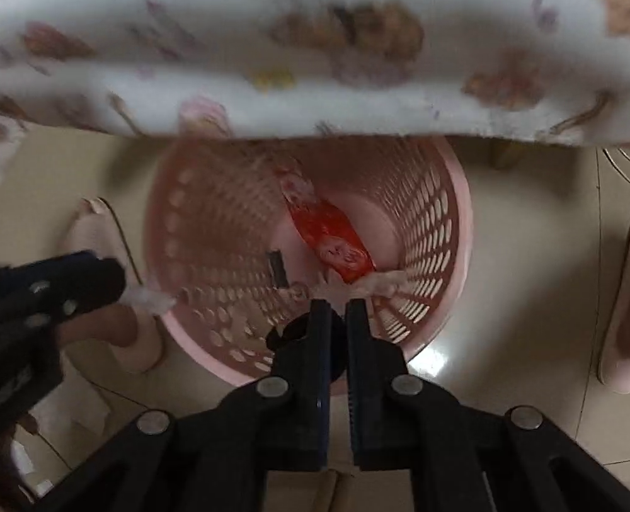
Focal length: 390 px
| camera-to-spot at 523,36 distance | 6.0cm. |
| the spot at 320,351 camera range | 9.7cm. |
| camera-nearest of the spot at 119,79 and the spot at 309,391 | The spot at 309,391. |
